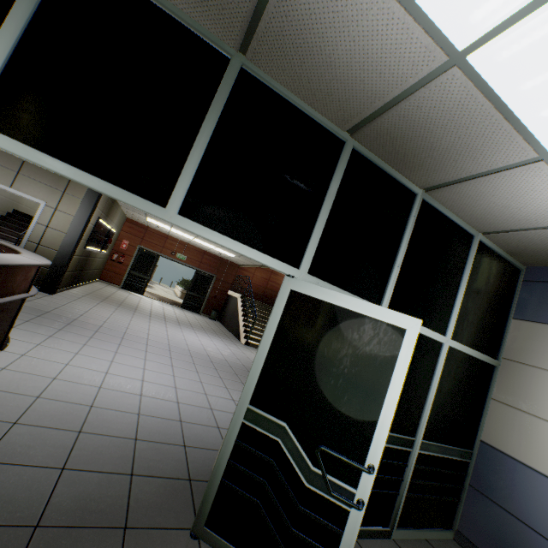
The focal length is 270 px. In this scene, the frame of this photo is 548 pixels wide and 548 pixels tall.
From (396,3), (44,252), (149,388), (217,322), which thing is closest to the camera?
(396,3)

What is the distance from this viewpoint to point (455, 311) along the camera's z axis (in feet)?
9.71

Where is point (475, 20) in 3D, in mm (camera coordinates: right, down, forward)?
(947, -1193, 1287)

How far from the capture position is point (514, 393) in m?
3.10

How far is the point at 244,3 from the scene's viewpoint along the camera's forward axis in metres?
1.60

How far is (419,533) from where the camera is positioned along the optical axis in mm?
2848

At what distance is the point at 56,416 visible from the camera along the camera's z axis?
8.64 feet

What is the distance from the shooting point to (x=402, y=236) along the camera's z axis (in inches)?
104

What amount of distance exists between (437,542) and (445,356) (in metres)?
1.96

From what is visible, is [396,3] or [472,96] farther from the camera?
[472,96]

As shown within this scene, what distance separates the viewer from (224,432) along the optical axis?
3.50 m

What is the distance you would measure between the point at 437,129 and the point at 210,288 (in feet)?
45.4

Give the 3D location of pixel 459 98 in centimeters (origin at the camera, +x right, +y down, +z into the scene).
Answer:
(114, -107, 168)

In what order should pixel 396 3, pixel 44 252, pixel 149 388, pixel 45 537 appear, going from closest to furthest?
pixel 396 3 < pixel 45 537 < pixel 149 388 < pixel 44 252

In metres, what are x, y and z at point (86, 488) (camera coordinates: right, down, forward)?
(-1.37, 1.56, 2.00)

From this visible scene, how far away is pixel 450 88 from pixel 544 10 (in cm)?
48

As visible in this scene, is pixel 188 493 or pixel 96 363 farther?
pixel 96 363

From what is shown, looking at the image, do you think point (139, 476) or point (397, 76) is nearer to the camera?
point (397, 76)

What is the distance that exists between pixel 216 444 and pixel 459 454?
2763 mm

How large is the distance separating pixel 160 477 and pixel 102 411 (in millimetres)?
1117

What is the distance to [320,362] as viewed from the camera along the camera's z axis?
1988 mm

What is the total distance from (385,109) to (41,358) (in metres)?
4.82

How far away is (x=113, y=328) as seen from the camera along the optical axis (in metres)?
6.22
